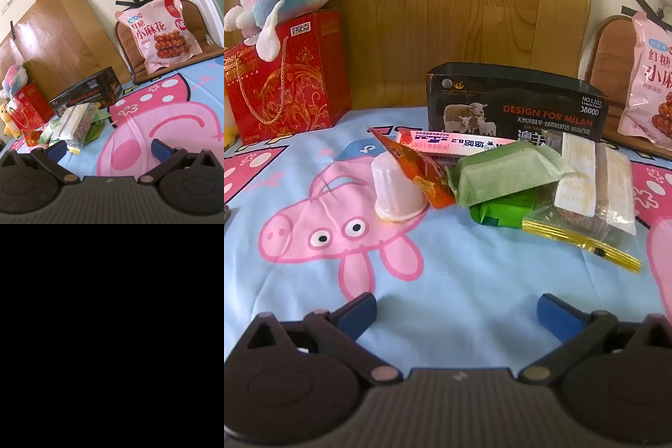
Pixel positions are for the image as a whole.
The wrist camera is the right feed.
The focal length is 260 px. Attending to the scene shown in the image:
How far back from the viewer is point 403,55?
37.8 cm

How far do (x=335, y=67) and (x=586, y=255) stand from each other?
0.439 meters

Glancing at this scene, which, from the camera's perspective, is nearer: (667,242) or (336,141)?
(667,242)

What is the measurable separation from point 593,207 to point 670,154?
34.0 centimetres

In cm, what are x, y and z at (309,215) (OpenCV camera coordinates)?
(-12.5, -0.9, 20.8)

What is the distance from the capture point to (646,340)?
5.7 cm

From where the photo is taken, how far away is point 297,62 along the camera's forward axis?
0.907 ft

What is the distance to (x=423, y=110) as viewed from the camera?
386 millimetres

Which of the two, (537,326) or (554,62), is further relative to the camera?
(554,62)

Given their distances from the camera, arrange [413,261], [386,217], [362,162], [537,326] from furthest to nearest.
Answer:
[362,162] → [386,217] → [413,261] → [537,326]

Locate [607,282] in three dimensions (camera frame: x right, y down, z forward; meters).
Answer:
(0.114, 0.041, 0.155)

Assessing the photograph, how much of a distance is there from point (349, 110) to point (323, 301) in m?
0.394

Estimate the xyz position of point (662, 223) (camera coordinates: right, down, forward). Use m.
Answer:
(0.219, -0.003, 0.195)

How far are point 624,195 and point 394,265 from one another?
169mm

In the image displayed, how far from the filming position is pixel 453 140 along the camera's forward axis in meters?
0.212

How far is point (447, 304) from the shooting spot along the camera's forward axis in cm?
14.9

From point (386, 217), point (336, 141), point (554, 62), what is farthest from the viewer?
point (554, 62)

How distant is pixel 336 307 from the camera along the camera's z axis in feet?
0.481

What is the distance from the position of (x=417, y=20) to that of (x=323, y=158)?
28.4 centimetres

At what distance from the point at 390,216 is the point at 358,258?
4.5 centimetres

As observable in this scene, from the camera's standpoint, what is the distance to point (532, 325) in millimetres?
137

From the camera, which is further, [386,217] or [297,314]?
[386,217]

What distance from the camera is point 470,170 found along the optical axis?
0.580 ft
